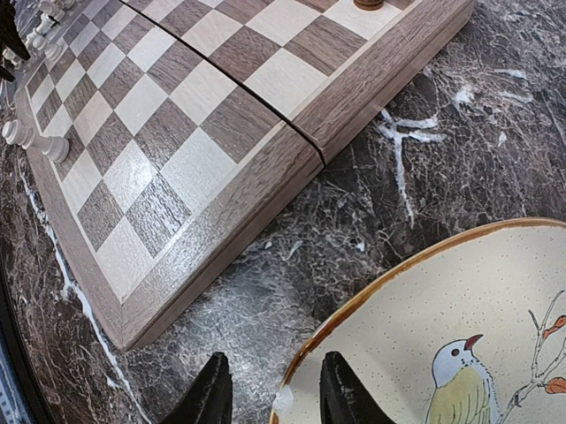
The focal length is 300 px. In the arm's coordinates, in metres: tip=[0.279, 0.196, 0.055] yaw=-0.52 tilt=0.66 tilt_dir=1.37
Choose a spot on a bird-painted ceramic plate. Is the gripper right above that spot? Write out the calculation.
Bird-painted ceramic plate: at (490, 283)
Going straight down, the gripper lands at: (299, 336)
Offset right in the image: about 0.087 m
Offset up in the image: about 0.023 m
Image right, in the arm's axes = (cos(yaw), sin(yaw)) = (cos(-0.52), sin(-0.52)) = (0.868, -0.497)
Image up, in the arm's axes = (-sin(yaw), cos(yaw)) = (0.497, 0.868)
Move = offset right * image right + offset up * image up = 0.087 * (0.868, -0.497) + 0.023 * (0.497, 0.868) = (0.087, -0.023) m
Goal = tip + move = (0.279, 0.196) + (0.087, -0.023) = (0.366, 0.173) m
Distance to move = sqrt(0.087^2 + (-0.023)^2) = 0.090 m
Lined up (within 0.02 m)? 0.090 >= 0.02, so no
